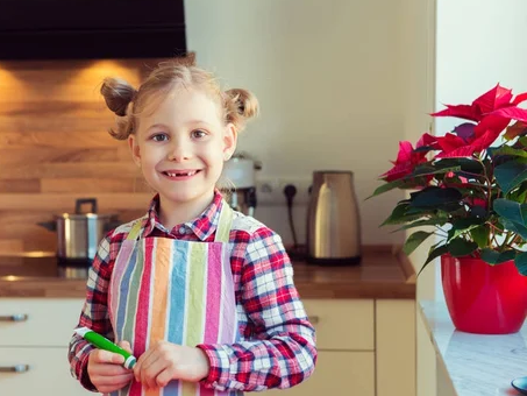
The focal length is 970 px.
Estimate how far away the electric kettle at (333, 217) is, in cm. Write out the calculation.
Opposite edges: (334, 170), (333, 264)
True size ≈ 25.9 cm
Size in pixels = √((334 - 333)² + (264 - 170)²) = 94 px
Depth = focal length × true size / size in pixels = 970 × 25.9 / 94 = 267.3 cm
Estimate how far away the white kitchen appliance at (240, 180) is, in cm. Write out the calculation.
Opposite edges: (244, 153), (236, 210)
True size ≈ 16.7 cm
Size in pixels = √((244 - 236)² + (210 - 153)²) = 58 px
Depth = focal length × true size / size in pixels = 970 × 16.7 / 58 = 279.3 cm
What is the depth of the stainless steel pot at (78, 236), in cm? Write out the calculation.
Opposite edges: (56, 254), (117, 217)
True size ≈ 20.6 cm
Size in pixels = √((117 - 56)² + (254 - 217)²) = 71 px
Depth = focal length × true size / size in pixels = 970 × 20.6 / 71 = 281.4 cm
